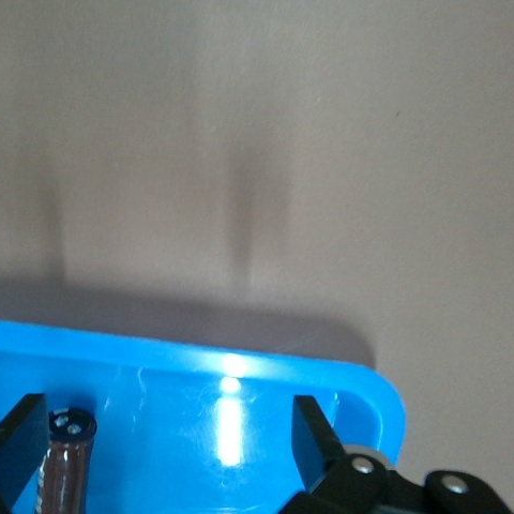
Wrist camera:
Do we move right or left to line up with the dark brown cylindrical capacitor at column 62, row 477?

left

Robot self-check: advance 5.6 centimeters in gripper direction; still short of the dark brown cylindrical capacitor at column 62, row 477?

no

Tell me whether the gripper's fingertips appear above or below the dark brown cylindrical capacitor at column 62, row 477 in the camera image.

above

